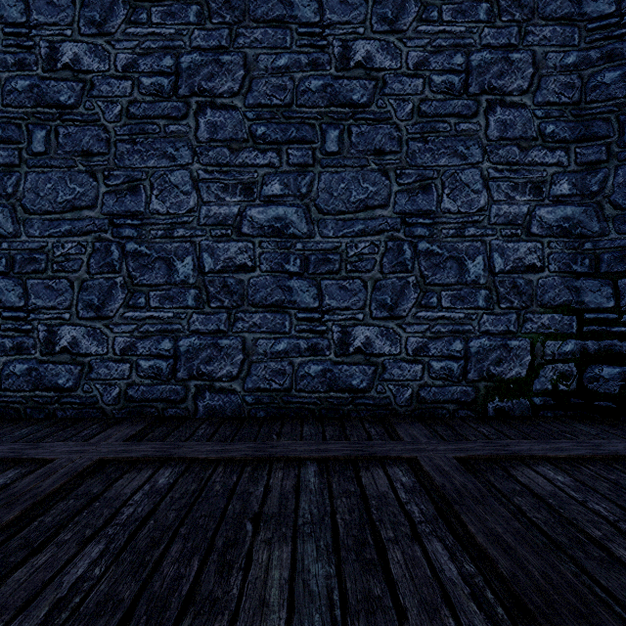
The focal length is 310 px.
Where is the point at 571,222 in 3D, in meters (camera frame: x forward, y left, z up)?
(3.83, -3.16, 1.11)

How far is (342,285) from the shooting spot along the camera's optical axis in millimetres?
3795

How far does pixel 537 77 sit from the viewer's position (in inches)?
150

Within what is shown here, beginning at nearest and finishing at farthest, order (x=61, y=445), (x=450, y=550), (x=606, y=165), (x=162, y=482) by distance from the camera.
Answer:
1. (x=450, y=550)
2. (x=162, y=482)
3. (x=61, y=445)
4. (x=606, y=165)

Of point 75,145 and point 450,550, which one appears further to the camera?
point 75,145

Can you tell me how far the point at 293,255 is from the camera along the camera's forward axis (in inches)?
149

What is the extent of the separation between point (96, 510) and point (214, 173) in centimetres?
344

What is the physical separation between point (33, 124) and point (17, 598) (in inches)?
185

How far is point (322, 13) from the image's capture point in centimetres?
379

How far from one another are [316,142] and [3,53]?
3893mm

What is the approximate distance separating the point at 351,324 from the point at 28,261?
155 inches

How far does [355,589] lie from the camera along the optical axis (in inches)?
56.1

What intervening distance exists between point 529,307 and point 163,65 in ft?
17.4

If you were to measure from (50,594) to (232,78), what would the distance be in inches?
186

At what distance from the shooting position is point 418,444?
291cm

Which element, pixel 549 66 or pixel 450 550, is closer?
pixel 450 550

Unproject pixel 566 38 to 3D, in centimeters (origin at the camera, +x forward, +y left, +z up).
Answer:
(382, -310, 335)

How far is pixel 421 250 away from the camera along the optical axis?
3805 millimetres

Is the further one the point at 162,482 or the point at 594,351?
the point at 594,351

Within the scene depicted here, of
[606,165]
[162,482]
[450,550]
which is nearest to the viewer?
[450,550]

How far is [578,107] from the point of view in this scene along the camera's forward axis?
12.6ft

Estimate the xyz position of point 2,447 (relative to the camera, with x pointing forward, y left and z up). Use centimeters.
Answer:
(285, 283, -122)

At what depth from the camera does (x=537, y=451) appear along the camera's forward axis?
277 centimetres
